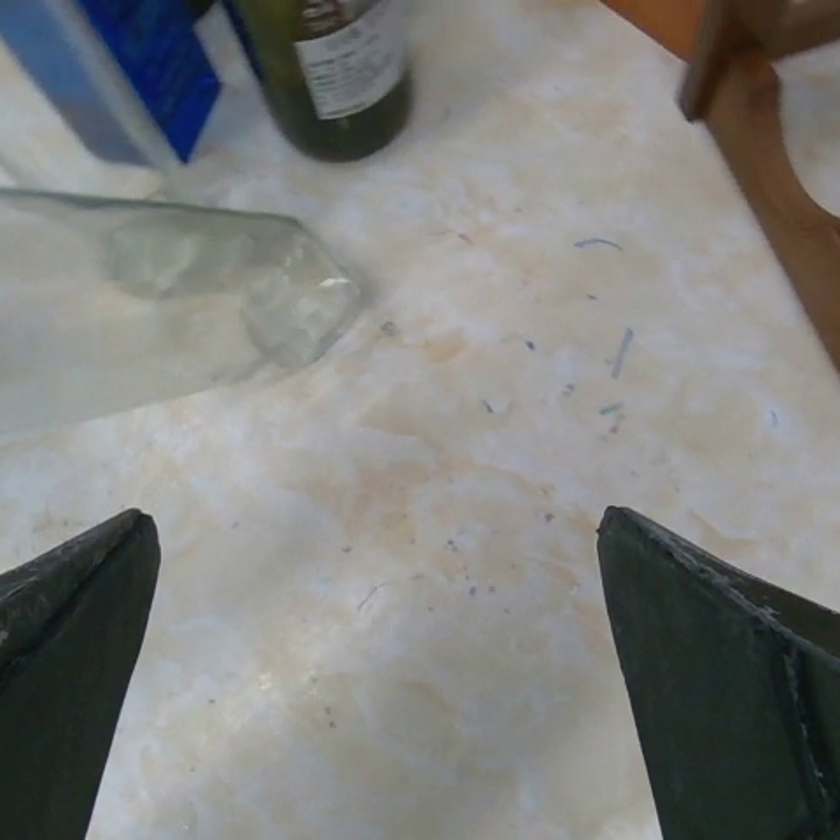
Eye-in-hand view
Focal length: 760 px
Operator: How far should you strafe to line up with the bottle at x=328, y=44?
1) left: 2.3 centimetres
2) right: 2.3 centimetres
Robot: 1)
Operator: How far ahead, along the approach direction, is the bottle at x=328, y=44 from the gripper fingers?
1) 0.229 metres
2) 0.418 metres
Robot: 1)
